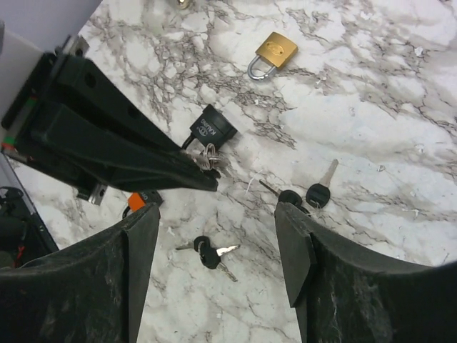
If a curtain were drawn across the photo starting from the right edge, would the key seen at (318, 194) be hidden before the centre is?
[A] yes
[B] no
A
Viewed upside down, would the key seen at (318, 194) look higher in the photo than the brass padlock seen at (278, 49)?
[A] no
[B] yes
B
